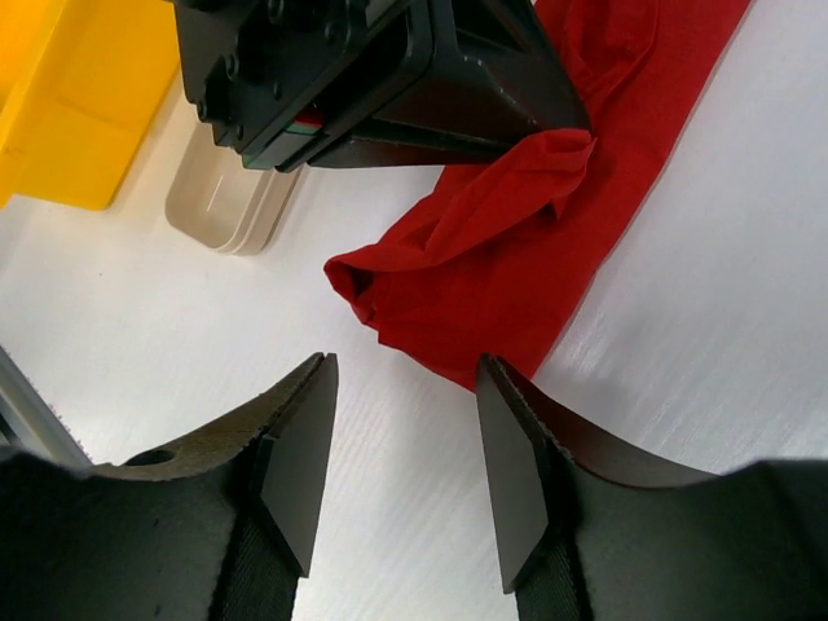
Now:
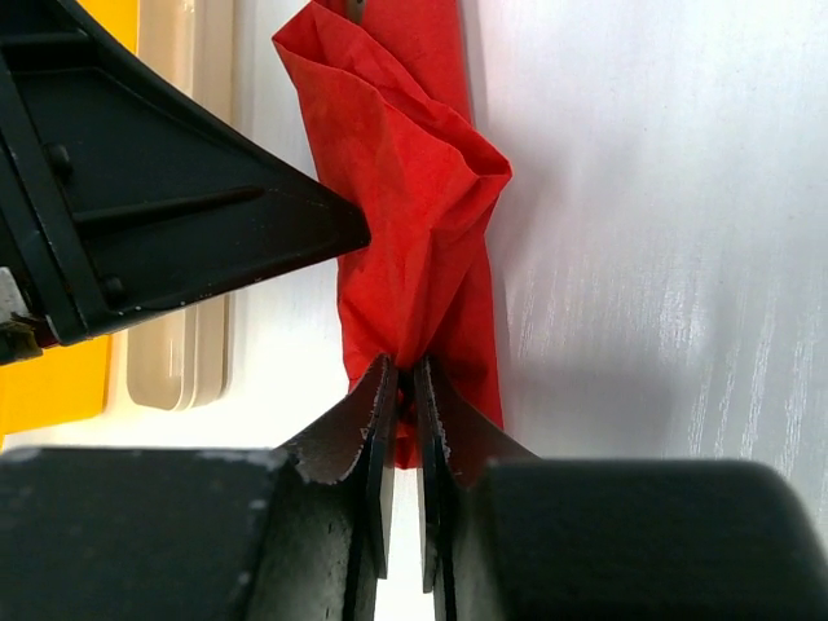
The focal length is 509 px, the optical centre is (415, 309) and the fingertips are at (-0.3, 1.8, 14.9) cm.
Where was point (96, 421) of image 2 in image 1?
[92, 216]
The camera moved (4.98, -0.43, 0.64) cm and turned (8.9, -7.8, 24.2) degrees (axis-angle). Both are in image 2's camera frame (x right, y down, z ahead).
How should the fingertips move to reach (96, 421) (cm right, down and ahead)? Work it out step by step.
Match in image 1: (92, 216)
Lens distortion: small
Corrected for the turn = (92, 216) rotated by (-8.9, 7.8, -24.2) degrees = (186, 414)
Parallax in x = 186 - 96 = 90 px
Pixels from centre = 186 - 415 = -229 px
Depth = (focal length * move right - pixels from centre * move ahead) / parallax = (509 * 4.98 - (-229) * 0.64) / 90 = (2534.82 - (-146.56)) / 90 = 2681.38 / 90 = 29.8 cm
Right of the camera ≈ -19.0 cm
Down from the camera ≈ 6.6 cm
From the fingertips = (right, down, depth) - fingertips = (-19.0, 6.6, 29.8) - (-0.3, 1.8, 14.9) = (-18.7, 4.8, 14.9) cm
Would closing now pinch that exact spot? no
